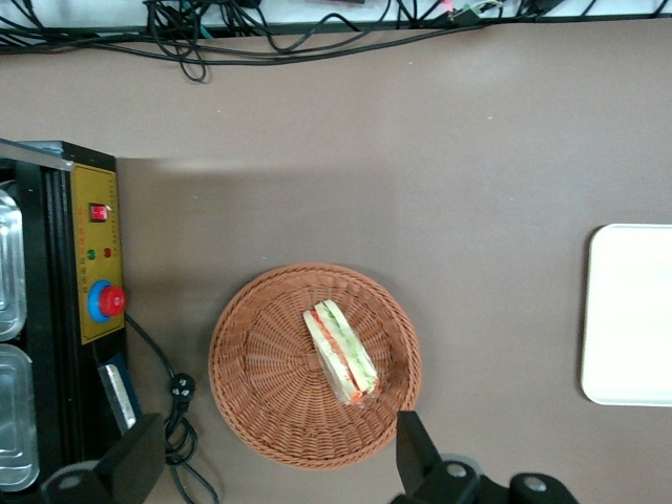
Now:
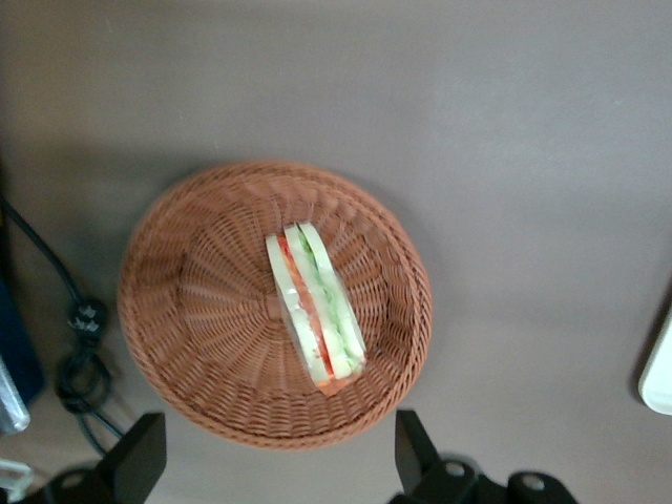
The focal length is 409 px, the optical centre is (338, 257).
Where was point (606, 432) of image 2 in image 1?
[570, 428]
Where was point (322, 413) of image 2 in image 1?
[355, 437]
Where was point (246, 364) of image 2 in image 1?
[296, 408]
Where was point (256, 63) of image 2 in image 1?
[285, 206]
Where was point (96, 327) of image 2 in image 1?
[187, 392]
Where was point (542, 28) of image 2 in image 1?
[454, 164]
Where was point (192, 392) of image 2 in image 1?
[260, 432]
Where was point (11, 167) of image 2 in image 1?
[130, 290]
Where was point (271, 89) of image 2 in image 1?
[295, 220]
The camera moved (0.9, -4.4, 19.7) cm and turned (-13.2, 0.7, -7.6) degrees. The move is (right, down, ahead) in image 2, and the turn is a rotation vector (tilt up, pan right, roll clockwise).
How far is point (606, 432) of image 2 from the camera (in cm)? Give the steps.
Same point in image 1: (570, 428)
Lens distortion: small
With the camera's turn undone = (570, 428) rotated by (13.2, -0.7, 7.6) degrees = (530, 351)
Disparity in y = 351 − 432 = -81 px
Pixels from centre = 351 − 257 = 94 px
Depth = (focal length × move down − pixels from centre × move ahead) ÷ disparity = (409 × (-4.4) − 94 × 19.7) ÷ (-81) = (-1799.6 − 1851.8) ÷ (-81) = -3651.4 ÷ (-81) = 45.1 cm
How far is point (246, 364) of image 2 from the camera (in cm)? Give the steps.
Same point in image 1: (296, 408)
Lens distortion: small
With the camera's turn undone = (296, 408) rotated by (13.2, -0.7, 7.6) degrees = (281, 301)
Disparity in y = 301 − 364 = -63 px
Pixels from centre = 301 − 257 = 44 px
Depth = (focal length × move down − pixels from centre × move ahead) ÷ disparity = (409 × (-4.4) − 44 × 19.7) ÷ (-63) = (-1799.6 − 866.8) ÷ (-63) = -2666.4 ÷ (-63) = 42.3 cm
